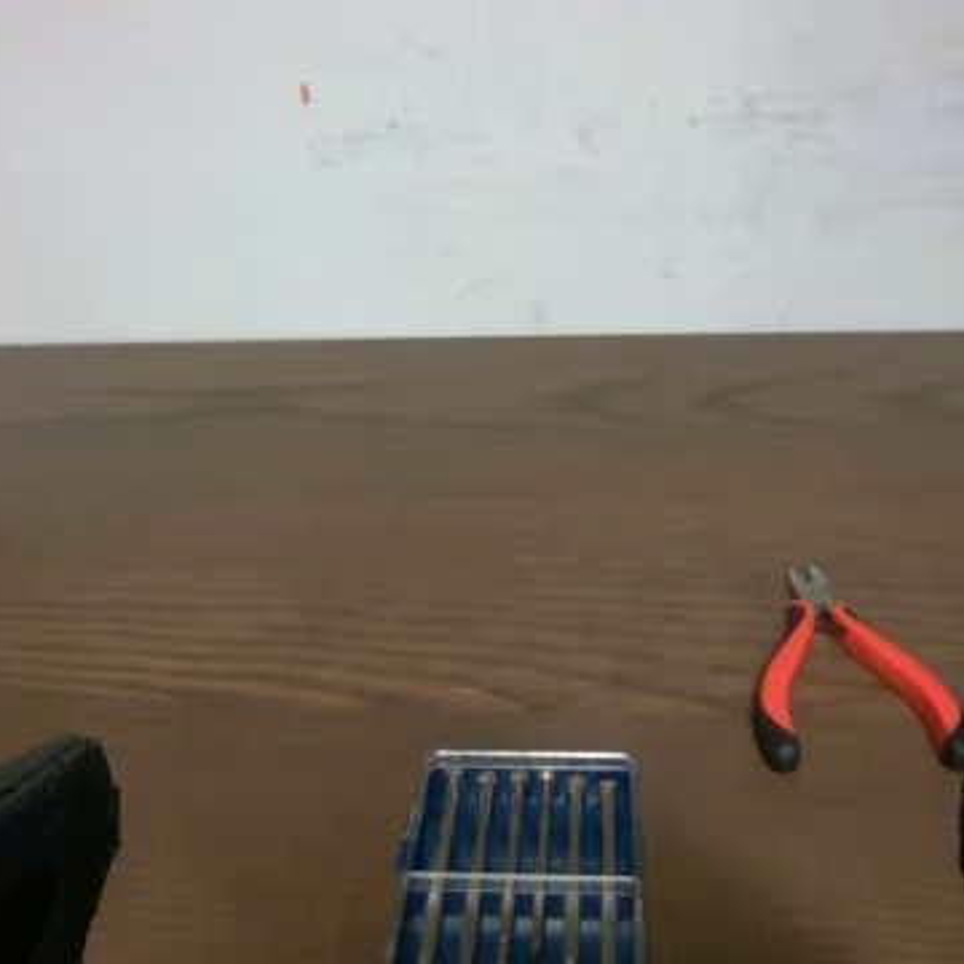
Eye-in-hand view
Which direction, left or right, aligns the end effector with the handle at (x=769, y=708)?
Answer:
right
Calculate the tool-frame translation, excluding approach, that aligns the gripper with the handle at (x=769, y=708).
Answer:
right by 80 mm, down by 132 mm
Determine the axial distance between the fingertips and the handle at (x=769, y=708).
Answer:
approx. 168 mm
